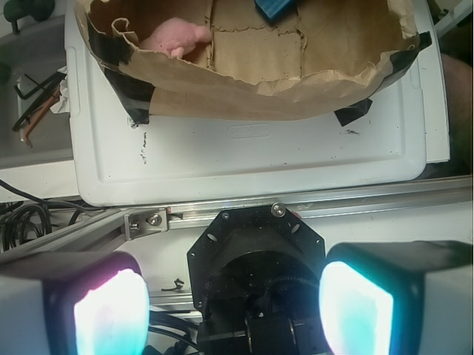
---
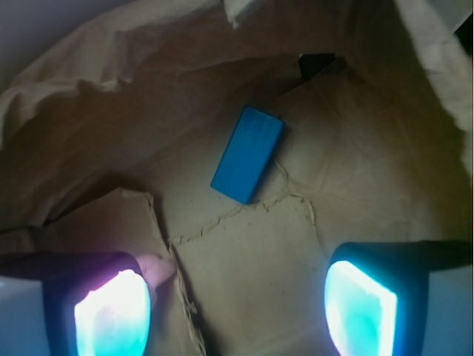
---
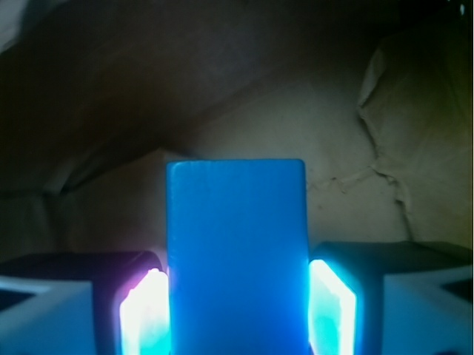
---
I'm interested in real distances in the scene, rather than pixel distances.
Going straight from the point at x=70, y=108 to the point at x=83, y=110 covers six millimetres.
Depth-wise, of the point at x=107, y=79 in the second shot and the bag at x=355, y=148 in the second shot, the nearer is the point at x=107, y=79 in the second shot.
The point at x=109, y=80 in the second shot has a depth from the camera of eighty-nine millimetres.
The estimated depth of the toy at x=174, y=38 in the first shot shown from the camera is two hundred fifty-eight millimetres.
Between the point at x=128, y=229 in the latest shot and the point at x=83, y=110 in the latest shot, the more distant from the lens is the point at x=128, y=229 in the latest shot.
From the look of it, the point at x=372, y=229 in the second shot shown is one hundred sixty-eight millimetres from the camera.
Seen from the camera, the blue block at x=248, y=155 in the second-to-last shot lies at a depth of one hundred seventy-eight millimetres.
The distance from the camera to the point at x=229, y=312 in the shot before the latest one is one hundred seventy-four millimetres.
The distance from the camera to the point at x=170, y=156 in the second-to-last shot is one hundred ninety-eight millimetres.
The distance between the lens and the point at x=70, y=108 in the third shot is one hundred ten millimetres.
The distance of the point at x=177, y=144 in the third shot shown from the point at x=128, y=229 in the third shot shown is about sixty-five millimetres.
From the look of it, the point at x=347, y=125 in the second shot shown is one hundred eighty-three millimetres from the camera.
